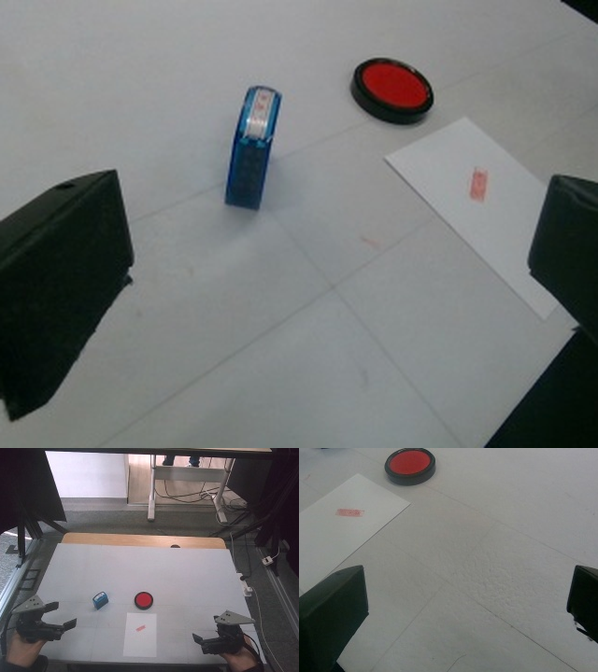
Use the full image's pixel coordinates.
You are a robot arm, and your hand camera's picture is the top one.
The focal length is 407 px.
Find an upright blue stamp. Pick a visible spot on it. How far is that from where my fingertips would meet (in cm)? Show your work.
Where the fingertips would meet: pixel (320, 206), depth ≈ 10.8 cm
Upright blue stamp: pixel (252, 146), depth ≈ 21.2 cm
Ahead = object depth - fingertip depth = 21.2 - 10.8 = 10.4 cm
Right of the fingertips ≈ -3.1 cm
Down from the fingertips ≈ -3.6 cm
Distance = √(ahead² + right² + down²) = √(10.4² + (-3.1)² + (-3.6)²) = 11.4 cm
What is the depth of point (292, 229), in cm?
24.4
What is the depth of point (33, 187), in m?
0.22
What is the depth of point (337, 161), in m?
0.28
